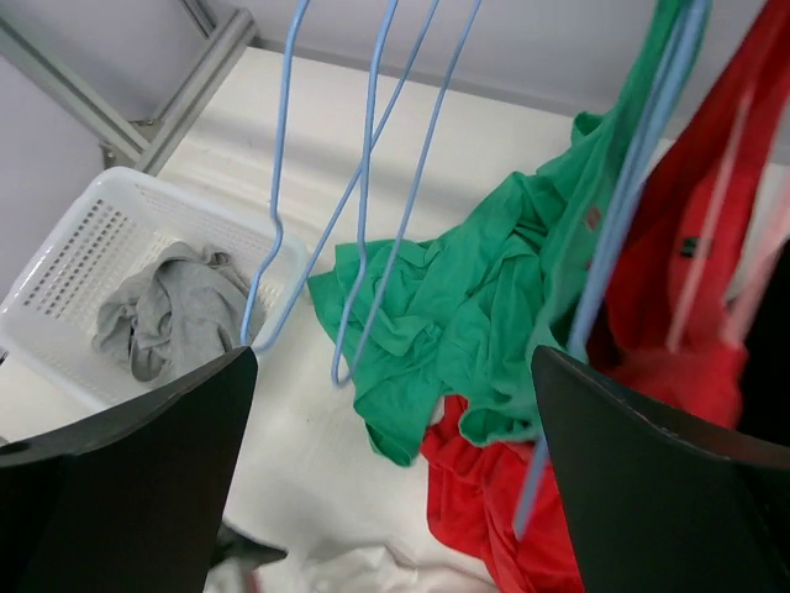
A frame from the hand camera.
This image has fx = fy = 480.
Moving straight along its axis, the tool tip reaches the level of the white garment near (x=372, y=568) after 21 mm.
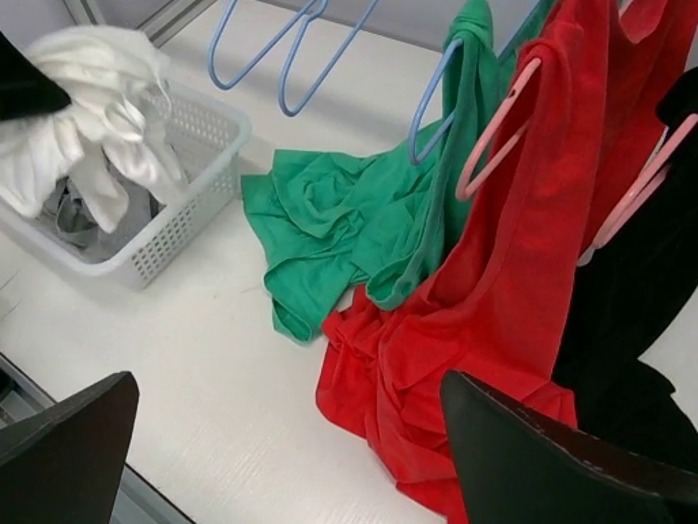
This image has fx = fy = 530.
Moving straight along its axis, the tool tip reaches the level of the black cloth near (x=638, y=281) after 200 mm.
